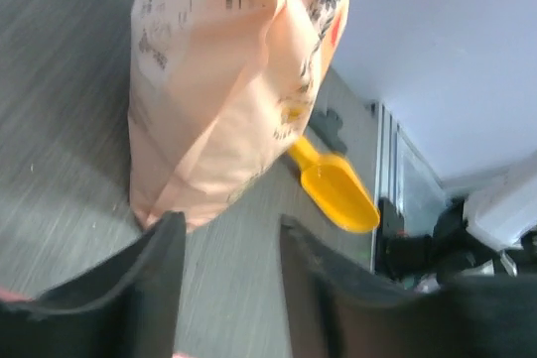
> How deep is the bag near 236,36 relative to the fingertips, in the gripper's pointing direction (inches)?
3.8 inches
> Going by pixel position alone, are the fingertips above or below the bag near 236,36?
below
